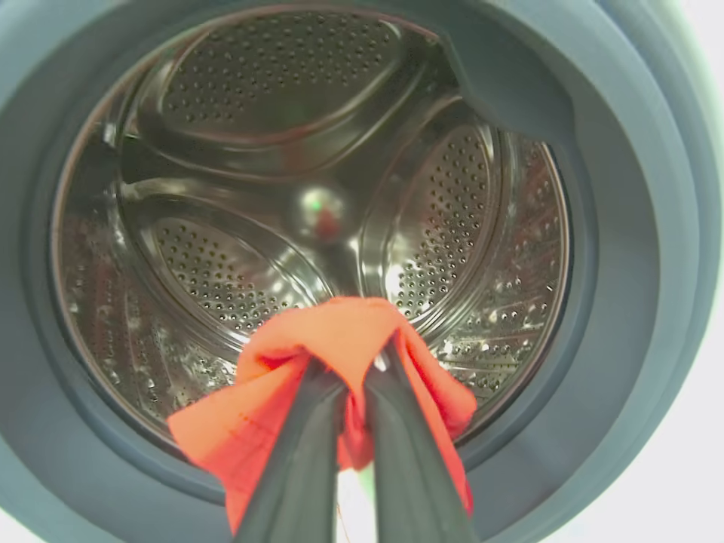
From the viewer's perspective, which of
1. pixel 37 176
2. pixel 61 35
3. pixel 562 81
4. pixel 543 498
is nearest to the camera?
pixel 61 35

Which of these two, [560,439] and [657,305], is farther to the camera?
[560,439]

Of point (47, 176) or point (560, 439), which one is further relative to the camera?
point (560, 439)

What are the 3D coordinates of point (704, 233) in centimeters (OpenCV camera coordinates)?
(12.3, -1.4, 13.2)

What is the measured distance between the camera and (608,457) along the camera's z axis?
0.18 metres

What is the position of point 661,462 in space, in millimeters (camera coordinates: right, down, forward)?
(153, 98, 188)

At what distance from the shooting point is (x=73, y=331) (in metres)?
0.21

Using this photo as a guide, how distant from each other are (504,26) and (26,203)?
0.20 m

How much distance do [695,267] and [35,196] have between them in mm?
271

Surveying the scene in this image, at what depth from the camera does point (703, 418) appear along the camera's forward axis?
0.579 feet

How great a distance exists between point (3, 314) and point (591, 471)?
284 mm

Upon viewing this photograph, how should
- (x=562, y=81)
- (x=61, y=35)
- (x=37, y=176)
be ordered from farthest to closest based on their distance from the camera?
(x=37, y=176)
(x=562, y=81)
(x=61, y=35)

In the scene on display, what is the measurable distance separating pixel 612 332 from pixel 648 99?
0.11 meters

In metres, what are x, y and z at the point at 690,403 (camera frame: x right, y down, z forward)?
(0.153, 0.062, 0.172)

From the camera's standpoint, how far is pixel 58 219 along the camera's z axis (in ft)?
0.60

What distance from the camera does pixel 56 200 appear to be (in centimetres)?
17.4

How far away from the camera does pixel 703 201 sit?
127 millimetres

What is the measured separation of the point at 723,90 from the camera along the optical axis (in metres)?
0.11

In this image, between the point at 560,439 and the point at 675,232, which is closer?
the point at 675,232

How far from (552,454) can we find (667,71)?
19.1cm

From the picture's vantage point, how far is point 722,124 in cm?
11.8

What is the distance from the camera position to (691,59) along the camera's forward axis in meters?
0.11

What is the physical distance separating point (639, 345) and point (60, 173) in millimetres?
275
